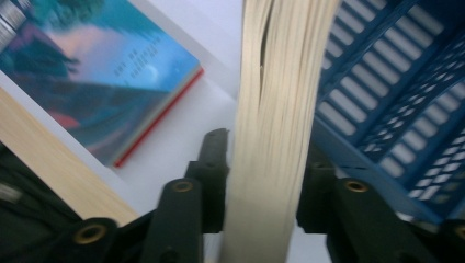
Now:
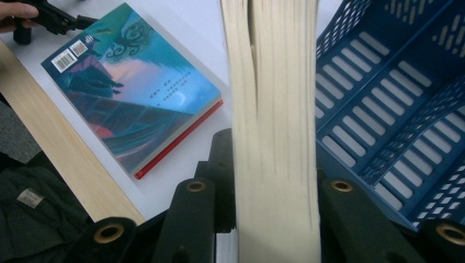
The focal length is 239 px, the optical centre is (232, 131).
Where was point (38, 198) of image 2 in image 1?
[17, 193]
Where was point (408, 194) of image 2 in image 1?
[410, 158]
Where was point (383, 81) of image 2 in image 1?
[388, 31]
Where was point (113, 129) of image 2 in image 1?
[78, 117]
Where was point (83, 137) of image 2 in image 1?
[47, 125]
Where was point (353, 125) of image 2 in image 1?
[353, 87]
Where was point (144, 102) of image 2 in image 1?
[108, 81]
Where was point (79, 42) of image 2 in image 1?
[13, 7]
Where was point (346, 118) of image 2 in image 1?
[345, 80]
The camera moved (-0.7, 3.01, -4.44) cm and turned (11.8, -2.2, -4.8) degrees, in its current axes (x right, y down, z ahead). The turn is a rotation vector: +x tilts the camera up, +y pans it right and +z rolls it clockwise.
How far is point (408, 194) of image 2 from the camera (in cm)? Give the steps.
In image 1: (410, 158)
Lens distortion: small
With the camera's turn undone = (410, 158) rotated by (-11.8, 2.2, 4.8) degrees = (430, 228)
Shift in y = 228 - 194 = 34 px
Pixels from centre = 228 - 131 = 97 px
Depth = (focal length * move down - pixels from centre * move ahead) / shift = (239 * 3.01 - 97 * (-4.44)) / 34 = (719.39 - (-430.68)) / 34 = 1150.07 / 34 = 33.8 cm
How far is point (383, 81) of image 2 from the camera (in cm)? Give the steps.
In image 1: (388, 31)
Lens distortion: small
With the camera's turn undone = (388, 31) rotated by (-11.8, 2.2, 4.8) degrees = (398, 96)
Shift in x = 398 - 383 = 15 px
Pixels from centre = 398 - 232 = 166 px
Depth = (focal length * move right - pixels from centre * move ahead) / shift = (239 * (-0.7) - 166 * (-4.44)) / 15 = (-167.3 - (-737.04)) / 15 = 569.74 / 15 = 38.0 cm
